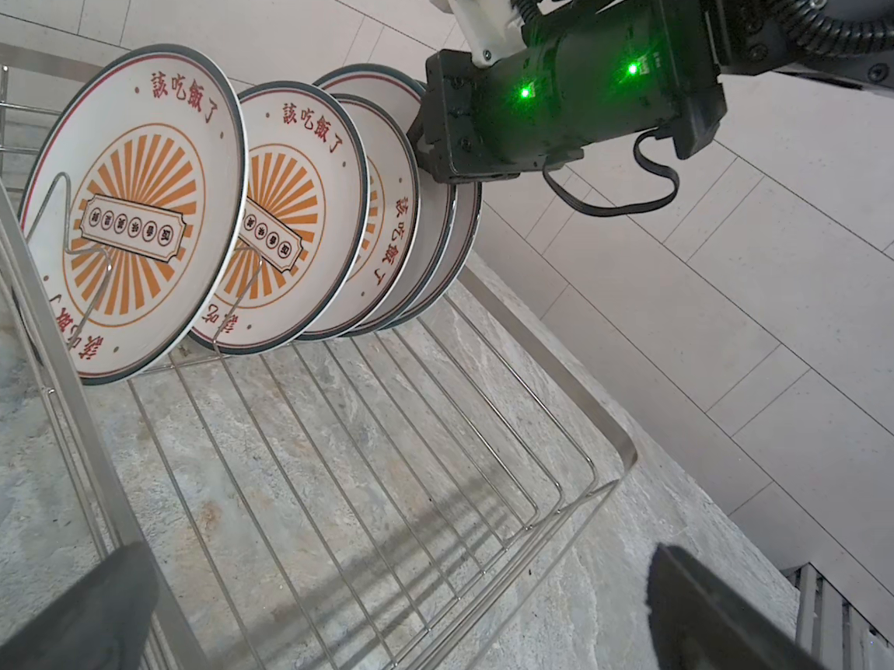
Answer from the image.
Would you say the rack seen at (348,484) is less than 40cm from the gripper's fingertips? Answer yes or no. yes
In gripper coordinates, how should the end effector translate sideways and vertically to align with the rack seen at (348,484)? left 3.0cm, down 19.2cm
